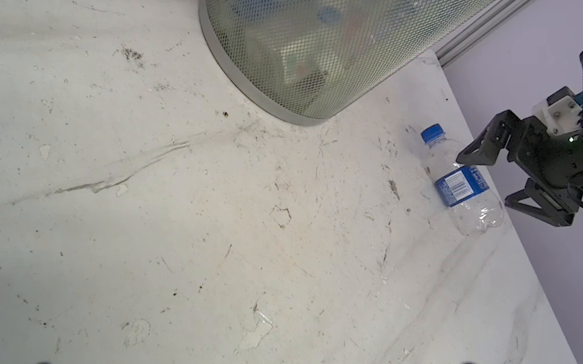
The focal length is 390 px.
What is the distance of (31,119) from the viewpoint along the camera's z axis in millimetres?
254

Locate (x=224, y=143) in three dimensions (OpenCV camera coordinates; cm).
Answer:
(-6.4, -3.4, 36.3)

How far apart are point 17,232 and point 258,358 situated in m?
0.182

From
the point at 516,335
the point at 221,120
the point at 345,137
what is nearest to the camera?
the point at 221,120

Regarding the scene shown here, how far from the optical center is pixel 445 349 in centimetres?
44.8

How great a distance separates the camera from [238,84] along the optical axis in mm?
404

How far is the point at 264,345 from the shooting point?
0.302m

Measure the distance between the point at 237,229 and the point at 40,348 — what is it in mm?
161

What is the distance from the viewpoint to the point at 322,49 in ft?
1.192

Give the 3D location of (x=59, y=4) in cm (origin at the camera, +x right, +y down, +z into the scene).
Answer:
(-19.5, -13.9, 30.8)

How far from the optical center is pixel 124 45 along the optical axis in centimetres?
33.4

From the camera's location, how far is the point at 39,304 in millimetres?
216

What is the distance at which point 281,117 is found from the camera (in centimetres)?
42.8

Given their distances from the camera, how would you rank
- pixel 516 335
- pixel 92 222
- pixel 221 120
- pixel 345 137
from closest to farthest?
pixel 92 222, pixel 221 120, pixel 345 137, pixel 516 335

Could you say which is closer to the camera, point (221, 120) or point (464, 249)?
point (221, 120)

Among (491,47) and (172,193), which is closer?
(172,193)

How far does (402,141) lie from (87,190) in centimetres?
46.5

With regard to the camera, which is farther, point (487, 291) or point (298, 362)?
point (487, 291)

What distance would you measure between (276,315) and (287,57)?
221mm

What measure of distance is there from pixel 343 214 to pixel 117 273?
0.249 m

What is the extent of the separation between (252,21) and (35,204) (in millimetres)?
240

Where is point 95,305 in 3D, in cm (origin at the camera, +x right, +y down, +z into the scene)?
(-12.2, 7.1, 23.5)

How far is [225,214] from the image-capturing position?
329 mm
